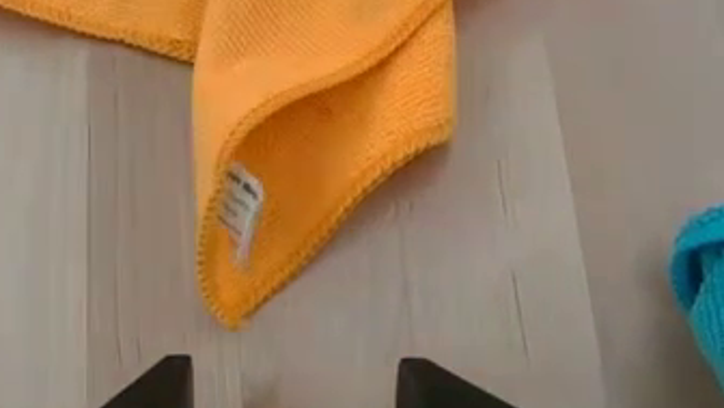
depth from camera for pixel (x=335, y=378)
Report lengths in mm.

roughly 188 mm

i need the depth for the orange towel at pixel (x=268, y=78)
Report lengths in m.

roughly 0.195 m

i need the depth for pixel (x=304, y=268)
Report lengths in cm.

roughly 19.9 cm

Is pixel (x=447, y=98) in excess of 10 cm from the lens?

yes

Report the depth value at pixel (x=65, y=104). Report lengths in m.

roughly 0.220 m

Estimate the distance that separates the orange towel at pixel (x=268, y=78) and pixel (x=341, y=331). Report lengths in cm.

roughly 7.3 cm

